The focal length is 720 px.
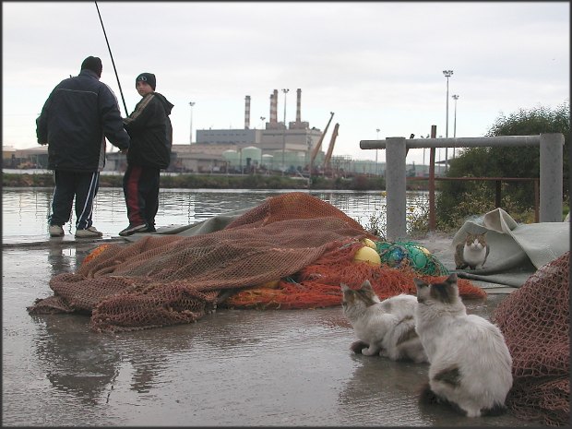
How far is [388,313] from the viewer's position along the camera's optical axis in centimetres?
423

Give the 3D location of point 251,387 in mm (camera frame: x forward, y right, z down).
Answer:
(3600, -172, 860)

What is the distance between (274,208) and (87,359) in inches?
164

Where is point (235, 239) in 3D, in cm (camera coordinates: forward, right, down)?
(642, -45, 22)

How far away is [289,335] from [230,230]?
8.61ft

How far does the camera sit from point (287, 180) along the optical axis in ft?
141

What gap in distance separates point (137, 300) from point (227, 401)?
67.2 inches

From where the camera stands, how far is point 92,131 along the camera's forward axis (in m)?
9.28

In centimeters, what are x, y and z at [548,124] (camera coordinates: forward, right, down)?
(1495, 543, -187)

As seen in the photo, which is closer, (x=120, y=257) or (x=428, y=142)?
(x=120, y=257)

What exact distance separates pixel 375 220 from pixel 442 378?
27.7 feet

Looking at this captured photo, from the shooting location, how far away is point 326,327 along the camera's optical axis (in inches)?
193

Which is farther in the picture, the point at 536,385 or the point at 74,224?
the point at 74,224

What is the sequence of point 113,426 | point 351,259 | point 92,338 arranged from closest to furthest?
point 113,426 < point 92,338 < point 351,259

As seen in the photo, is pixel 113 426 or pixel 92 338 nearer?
pixel 113 426

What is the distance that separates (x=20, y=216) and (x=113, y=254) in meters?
7.01

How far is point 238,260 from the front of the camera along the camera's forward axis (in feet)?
19.5

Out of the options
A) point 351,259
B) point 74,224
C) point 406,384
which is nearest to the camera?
point 406,384

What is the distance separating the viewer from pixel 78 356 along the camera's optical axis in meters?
4.09

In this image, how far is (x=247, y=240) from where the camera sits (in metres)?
6.40

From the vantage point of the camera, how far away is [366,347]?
14.1 feet

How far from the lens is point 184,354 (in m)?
4.18

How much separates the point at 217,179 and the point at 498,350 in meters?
36.7
